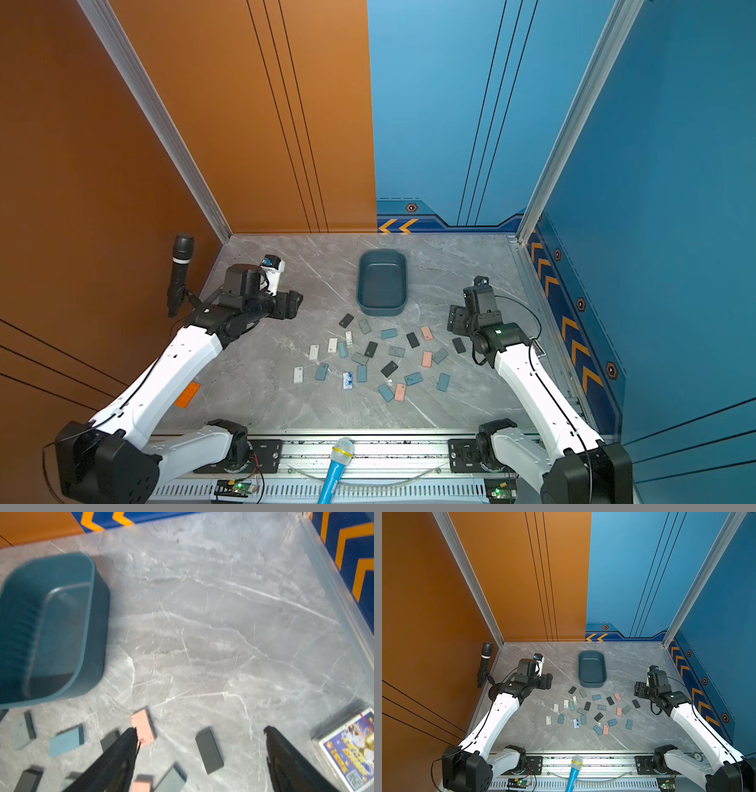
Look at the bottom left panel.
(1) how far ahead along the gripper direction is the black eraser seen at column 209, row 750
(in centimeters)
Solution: Approximately 8.2 centimeters.
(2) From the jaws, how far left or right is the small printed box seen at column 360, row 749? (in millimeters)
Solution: Approximately 202 millimeters to the right.
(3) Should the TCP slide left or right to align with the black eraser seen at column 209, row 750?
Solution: The black eraser seen at column 209, row 750? right.
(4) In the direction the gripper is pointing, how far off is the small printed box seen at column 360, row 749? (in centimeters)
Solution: 6.8 centimeters or so.
